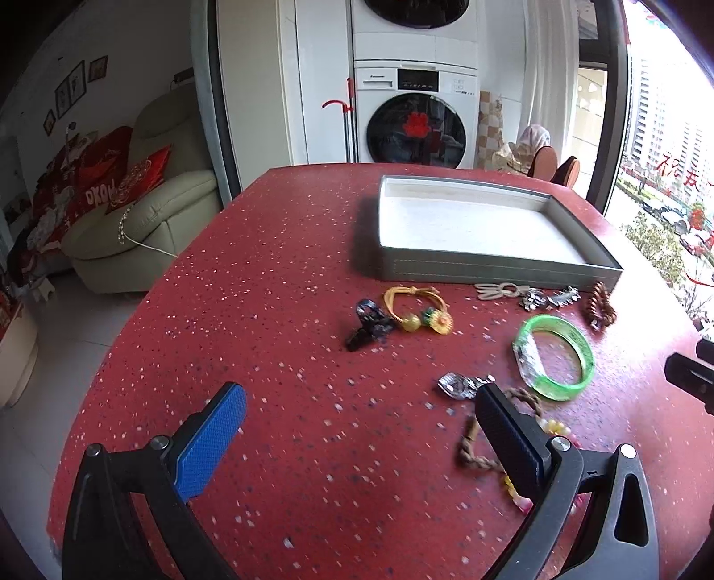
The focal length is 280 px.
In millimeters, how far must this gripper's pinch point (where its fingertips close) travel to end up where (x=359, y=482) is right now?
64

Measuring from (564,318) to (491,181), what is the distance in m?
0.39

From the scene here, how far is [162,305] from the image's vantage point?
0.25m

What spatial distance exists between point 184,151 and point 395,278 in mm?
1472

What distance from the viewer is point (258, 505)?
11.8 centimetres

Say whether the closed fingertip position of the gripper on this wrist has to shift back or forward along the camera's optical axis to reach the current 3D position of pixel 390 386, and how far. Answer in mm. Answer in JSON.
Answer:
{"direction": "forward", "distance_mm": 47}

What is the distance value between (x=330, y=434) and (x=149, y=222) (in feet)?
3.32

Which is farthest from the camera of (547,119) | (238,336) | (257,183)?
(547,119)

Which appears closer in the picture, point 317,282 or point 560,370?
point 560,370

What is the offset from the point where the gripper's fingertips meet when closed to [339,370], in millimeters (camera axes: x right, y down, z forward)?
(-14, 10, 57)

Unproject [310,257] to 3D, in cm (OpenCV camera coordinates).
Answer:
(-5.3, -5.2, 29.0)

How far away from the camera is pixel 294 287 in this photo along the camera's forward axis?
25.5cm

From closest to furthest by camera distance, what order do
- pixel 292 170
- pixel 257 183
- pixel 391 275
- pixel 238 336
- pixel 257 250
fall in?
pixel 238 336, pixel 391 275, pixel 257 250, pixel 257 183, pixel 292 170

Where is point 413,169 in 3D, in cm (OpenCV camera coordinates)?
(11.2, -28.7, 52.3)

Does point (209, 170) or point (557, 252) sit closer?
point (557, 252)

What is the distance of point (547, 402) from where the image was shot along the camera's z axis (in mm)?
155

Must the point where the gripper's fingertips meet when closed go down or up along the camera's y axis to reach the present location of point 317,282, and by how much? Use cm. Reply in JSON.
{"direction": "up", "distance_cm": 5.6}

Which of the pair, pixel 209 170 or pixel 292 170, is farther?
pixel 209 170

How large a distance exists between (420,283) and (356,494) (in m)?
0.19

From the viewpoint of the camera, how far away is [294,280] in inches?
10.29

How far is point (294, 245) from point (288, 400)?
0.20m

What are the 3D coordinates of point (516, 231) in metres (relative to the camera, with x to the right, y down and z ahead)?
(0.209, -0.099, 0.318)

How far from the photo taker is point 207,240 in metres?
0.34

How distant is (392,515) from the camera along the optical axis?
116 mm

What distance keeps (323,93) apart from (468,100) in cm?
70.6

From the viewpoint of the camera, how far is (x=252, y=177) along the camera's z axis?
1.06 metres

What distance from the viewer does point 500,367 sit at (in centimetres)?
18.0
